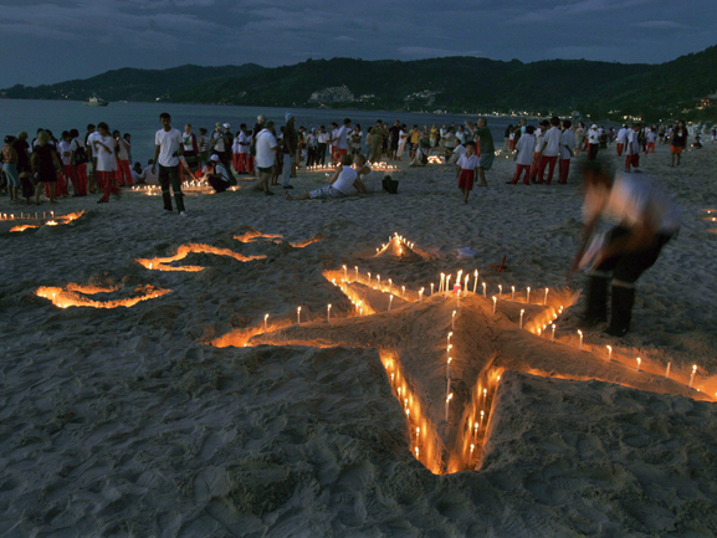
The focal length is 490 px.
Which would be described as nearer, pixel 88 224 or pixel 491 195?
pixel 88 224

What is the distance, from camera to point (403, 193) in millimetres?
13397

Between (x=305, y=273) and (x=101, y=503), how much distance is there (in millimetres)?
4197

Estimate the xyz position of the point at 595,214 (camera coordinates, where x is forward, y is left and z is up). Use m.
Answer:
(4.51, -2.22, 0.51)

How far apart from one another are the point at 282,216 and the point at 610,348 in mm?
7581

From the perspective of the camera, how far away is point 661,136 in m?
42.9

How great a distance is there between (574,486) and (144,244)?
7553mm

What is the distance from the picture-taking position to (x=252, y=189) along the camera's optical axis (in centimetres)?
1363

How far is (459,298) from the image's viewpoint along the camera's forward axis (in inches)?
176

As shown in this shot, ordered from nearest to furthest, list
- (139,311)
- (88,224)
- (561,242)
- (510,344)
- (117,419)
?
(117,419) → (510,344) → (139,311) → (561,242) → (88,224)

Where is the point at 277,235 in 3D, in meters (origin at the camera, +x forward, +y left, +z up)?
(8.90, 1.46, 0.61)

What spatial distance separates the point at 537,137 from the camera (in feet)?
50.2

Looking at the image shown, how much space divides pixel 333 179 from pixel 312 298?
25.1 feet

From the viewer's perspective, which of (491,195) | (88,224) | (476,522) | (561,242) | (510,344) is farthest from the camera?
(491,195)

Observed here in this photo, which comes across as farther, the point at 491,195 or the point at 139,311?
the point at 491,195

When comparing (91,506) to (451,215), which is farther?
(451,215)

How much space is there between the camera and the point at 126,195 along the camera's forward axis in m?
13.7

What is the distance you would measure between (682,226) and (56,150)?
13809 mm

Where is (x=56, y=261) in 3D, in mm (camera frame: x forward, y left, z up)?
(7249, 4412, 110)

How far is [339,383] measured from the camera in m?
3.85

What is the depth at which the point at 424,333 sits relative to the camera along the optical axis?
13.6ft

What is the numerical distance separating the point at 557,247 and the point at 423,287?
11.3 ft

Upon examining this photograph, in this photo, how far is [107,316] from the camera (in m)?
5.28
